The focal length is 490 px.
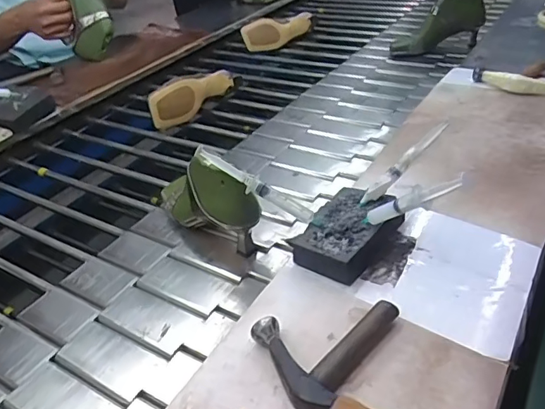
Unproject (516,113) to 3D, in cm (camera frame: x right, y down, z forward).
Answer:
(39.5, -14.8, 77.2)

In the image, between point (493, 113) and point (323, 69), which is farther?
point (323, 69)

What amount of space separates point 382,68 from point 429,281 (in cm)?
76.7

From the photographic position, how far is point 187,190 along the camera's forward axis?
2.273 feet

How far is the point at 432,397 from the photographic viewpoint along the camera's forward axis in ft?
1.329

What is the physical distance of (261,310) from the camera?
1.677 ft

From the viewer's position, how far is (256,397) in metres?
0.432

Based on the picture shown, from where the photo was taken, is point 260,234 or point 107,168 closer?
point 260,234

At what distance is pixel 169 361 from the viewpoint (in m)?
0.550

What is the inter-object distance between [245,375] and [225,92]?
2.474 ft

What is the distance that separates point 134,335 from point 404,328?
0.313m

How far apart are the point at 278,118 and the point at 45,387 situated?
0.651 metres

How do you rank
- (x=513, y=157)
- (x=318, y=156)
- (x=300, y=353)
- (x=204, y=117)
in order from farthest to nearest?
(x=204, y=117) > (x=318, y=156) > (x=513, y=157) > (x=300, y=353)

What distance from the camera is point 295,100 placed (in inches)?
42.46

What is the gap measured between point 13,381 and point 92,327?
3.70 inches

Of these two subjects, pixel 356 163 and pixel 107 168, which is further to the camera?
pixel 107 168

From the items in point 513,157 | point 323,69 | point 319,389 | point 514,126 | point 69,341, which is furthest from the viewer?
point 323,69

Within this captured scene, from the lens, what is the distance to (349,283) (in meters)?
0.524

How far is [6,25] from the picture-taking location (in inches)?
51.24

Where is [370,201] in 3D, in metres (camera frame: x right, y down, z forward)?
(0.118, -0.003, 0.583)

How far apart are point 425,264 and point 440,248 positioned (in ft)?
0.100

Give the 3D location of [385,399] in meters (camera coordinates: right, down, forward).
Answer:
(0.096, 0.166, 0.414)

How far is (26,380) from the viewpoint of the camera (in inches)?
21.75
